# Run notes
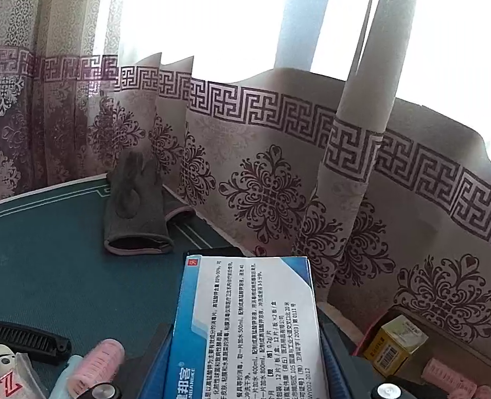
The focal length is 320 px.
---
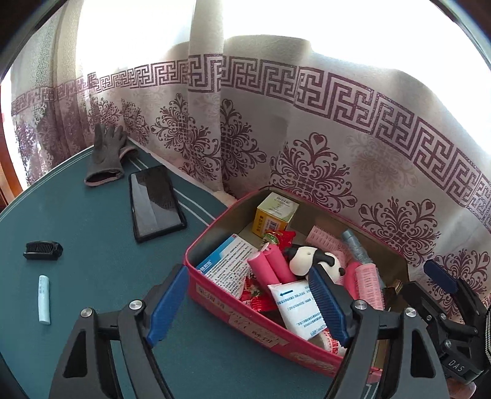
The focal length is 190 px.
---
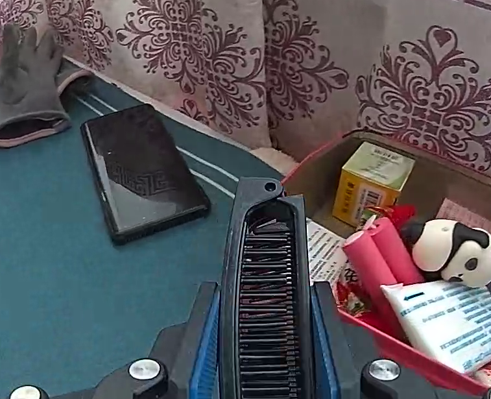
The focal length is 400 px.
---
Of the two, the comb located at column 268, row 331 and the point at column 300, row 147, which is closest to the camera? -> The comb located at column 268, row 331
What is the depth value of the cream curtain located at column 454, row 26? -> 7.9 inches
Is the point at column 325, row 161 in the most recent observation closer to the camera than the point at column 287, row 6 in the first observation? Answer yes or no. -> Yes
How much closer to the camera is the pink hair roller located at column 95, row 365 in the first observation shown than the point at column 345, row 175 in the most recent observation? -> 3.1 inches
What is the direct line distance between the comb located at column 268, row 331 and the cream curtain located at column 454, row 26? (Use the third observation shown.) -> 8.2 inches
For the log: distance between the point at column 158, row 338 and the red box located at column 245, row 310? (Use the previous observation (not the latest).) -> 3.1 inches
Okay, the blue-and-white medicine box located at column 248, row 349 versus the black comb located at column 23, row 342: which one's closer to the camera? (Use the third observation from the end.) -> The blue-and-white medicine box
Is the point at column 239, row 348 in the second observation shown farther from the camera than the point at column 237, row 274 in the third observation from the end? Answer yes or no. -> Yes
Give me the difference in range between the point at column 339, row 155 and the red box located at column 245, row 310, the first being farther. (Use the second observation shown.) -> 2.3 inches
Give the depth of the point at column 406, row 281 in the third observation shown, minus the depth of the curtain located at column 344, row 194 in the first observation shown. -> -4.0 inches
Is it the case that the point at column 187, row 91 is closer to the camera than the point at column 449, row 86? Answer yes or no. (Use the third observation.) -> No
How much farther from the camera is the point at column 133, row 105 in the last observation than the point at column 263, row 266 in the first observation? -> 10.8 inches
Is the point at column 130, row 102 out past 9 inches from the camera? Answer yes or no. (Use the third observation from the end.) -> Yes
